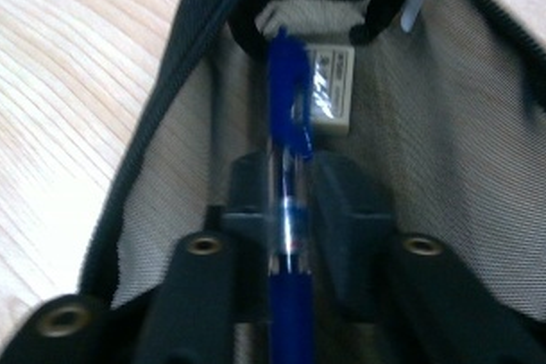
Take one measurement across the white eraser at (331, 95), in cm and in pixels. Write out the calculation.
Actual size ≈ 3.2 cm
Opposite edges: (331, 45), (331, 133)
Size in the image = 133 - 45 = 88 px
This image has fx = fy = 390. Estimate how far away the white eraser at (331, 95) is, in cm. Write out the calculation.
Distance = focal length × actual size / size in the image = 390 × 3.2 / 88 = 14.2 cm
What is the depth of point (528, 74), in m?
0.15
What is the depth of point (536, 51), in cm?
15.1
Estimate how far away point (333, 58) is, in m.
0.14
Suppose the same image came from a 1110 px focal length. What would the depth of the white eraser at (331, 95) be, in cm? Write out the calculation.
Distance = focal length × actual size / size in the image = 1110 × 3.2 / 88 = 40.4 cm
